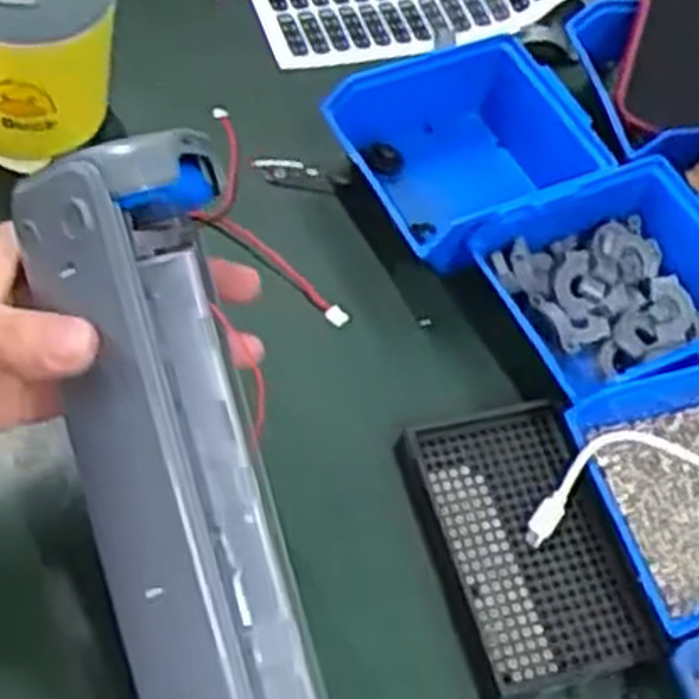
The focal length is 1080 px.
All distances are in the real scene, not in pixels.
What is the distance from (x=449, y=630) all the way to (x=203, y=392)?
0.22 meters

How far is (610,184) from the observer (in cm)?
62.8

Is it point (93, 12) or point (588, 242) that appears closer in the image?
point (93, 12)

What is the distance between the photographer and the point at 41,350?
36.8 cm

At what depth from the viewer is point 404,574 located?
554mm

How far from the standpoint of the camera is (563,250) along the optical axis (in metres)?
0.64

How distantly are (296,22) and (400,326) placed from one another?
0.804 ft

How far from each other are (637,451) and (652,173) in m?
0.17

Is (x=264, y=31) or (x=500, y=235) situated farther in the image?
(x=264, y=31)

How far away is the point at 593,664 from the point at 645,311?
0.705 feet

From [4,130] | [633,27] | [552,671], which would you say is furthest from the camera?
[633,27]

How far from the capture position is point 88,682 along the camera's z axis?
1.581 feet

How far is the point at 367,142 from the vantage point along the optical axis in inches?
26.69

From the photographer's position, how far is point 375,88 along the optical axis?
643mm

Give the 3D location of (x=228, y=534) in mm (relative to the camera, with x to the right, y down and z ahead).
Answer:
(-43, 65, 385)

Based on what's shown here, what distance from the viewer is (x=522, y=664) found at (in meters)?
0.52

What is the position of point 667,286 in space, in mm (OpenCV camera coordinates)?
(185, -37, 638)

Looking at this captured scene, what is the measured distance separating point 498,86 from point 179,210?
0.31m

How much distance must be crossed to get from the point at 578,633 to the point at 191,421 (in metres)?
0.24

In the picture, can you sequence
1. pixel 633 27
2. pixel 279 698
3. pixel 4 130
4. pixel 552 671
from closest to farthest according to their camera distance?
pixel 279 698 → pixel 552 671 → pixel 4 130 → pixel 633 27

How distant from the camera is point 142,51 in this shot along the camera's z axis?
2.411ft

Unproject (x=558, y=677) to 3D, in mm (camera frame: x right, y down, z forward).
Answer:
(96, 151, 516)
